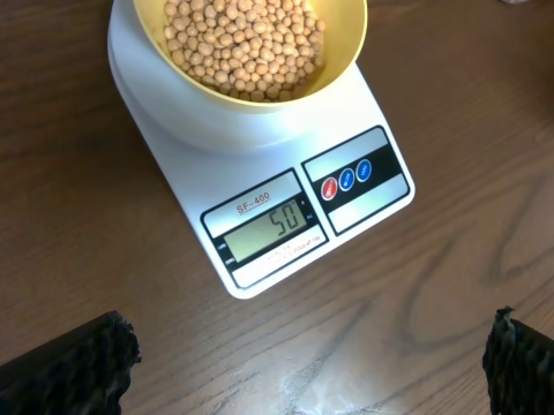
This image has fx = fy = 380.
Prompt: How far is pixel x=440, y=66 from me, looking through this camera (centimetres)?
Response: 30.1 cm

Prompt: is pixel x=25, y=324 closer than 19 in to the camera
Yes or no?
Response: yes

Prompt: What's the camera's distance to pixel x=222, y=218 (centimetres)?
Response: 23.6 cm

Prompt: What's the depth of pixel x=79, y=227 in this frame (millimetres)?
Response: 241 mm

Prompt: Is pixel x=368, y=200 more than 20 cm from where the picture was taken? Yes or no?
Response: yes

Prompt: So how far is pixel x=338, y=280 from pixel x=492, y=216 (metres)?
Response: 0.143 m

